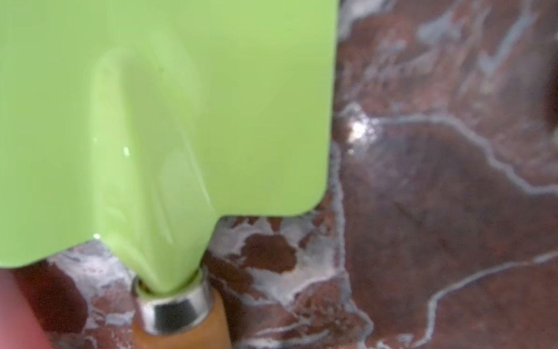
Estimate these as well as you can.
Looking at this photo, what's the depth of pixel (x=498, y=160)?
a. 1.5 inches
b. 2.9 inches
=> b
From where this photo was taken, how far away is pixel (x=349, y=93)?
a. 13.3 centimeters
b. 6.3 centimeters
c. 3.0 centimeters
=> b
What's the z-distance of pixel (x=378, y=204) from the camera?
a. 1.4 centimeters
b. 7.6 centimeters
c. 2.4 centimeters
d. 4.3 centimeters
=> b
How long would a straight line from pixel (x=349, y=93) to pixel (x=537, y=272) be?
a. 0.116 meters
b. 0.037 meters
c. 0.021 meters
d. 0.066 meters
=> d
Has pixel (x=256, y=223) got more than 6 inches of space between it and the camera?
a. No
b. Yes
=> a
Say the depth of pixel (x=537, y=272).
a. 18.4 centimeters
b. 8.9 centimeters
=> b
